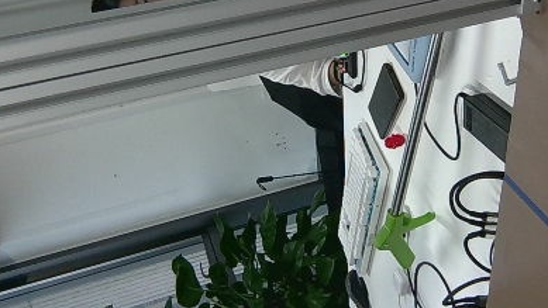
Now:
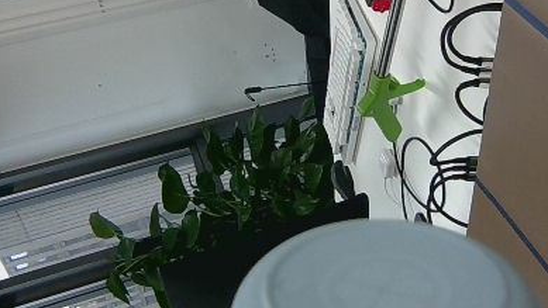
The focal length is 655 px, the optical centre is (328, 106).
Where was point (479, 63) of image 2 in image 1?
[484, 218]
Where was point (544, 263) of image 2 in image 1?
out of view
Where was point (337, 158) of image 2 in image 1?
[352, 267]
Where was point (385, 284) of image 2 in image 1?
out of view
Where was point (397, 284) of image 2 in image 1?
out of view
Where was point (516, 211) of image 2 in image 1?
out of view
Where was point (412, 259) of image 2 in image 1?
out of view
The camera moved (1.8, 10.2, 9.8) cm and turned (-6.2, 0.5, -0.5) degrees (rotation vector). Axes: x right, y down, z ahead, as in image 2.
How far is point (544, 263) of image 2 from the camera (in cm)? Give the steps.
Same point in image 1: out of view, so can't triangulate
Estimated depth ≈ 66.0 cm
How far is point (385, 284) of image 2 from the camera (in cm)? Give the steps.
Same point in image 1: out of view, so can't triangulate
Estimated depth ≈ 12.9 cm
